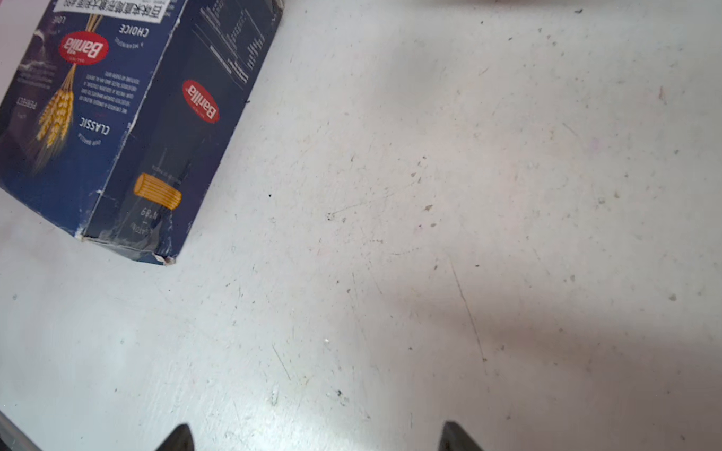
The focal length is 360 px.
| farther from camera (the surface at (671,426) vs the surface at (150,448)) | the surface at (150,448) |
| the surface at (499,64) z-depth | 216 mm |
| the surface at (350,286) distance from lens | 199 mm |
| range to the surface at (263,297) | 209 mm |
